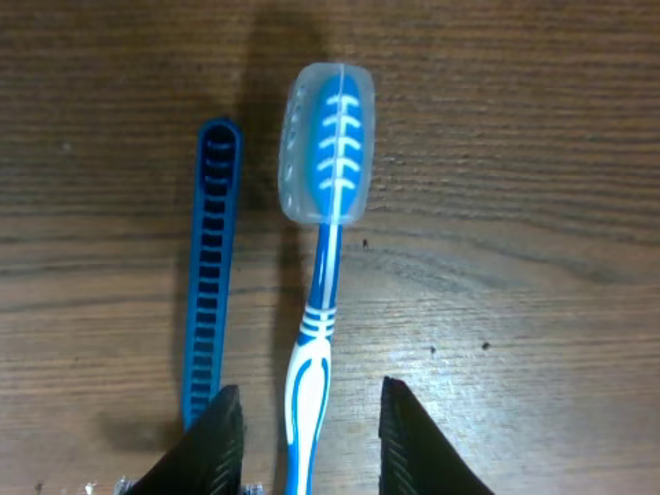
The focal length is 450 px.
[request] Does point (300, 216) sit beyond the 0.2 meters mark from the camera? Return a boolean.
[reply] False
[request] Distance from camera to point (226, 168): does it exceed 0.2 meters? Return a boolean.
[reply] False
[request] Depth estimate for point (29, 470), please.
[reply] 0.135 meters
